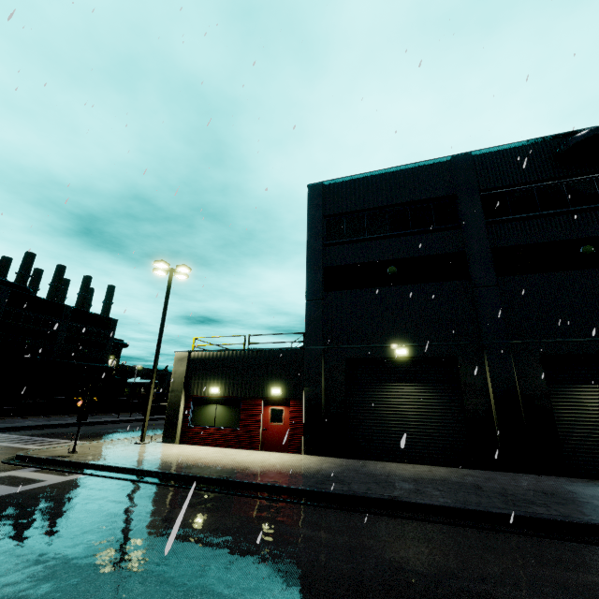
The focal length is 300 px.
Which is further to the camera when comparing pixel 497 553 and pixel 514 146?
pixel 514 146

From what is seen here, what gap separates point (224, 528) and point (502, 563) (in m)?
5.32

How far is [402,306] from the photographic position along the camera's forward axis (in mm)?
14562

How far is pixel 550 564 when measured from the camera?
529cm

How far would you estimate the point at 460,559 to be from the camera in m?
5.40

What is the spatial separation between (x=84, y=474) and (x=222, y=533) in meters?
7.29

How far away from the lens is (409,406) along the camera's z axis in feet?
44.1

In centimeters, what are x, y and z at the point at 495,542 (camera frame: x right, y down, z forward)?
(399, 495, 610)

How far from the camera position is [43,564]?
4.89 m

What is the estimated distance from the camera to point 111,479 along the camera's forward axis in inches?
390

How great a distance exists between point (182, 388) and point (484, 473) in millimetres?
14551

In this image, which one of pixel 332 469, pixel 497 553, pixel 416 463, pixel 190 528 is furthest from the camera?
pixel 416 463

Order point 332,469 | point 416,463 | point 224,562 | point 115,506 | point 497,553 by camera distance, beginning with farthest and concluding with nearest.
point 416,463 → point 332,469 → point 115,506 → point 497,553 → point 224,562

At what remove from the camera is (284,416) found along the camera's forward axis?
14820 mm

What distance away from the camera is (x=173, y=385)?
55.8 feet

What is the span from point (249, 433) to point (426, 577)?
11387 mm

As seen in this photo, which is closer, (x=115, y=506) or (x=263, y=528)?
(x=263, y=528)

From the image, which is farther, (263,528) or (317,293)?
(317,293)

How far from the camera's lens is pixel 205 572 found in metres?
4.80

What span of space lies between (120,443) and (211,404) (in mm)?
4981

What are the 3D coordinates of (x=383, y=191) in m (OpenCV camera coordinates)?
(4.72, -6.09, 16.88)

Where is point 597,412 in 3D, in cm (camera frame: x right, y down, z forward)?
(1134, 429, 1139)

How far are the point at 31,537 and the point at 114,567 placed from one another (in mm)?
2392
